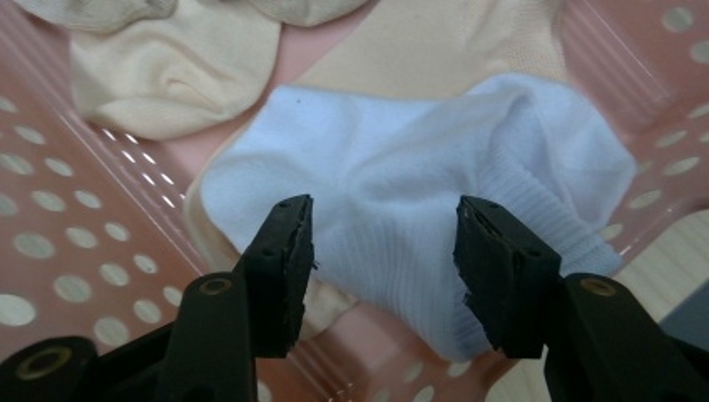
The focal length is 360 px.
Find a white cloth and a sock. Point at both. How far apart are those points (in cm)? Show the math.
White cloth: at (512, 144), depth: about 10.4 cm
Sock: at (168, 77), depth: about 13.9 cm
Difference in the image plane: about 12.1 cm
Depth difference = 13.9 - 10.4 = 3.5 cm
Distance = sqrt(difference in the image plane^2 + depth difference^2) = sqrt(12.1^2 + 3.5^2) = 12.6 cm
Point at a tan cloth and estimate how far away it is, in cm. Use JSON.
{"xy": [427, 46], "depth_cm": 14.3}
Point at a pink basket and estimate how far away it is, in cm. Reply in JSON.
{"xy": [102, 263], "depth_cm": 10.9}
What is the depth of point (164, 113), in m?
0.136
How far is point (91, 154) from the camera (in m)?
0.141
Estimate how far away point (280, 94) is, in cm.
13.0
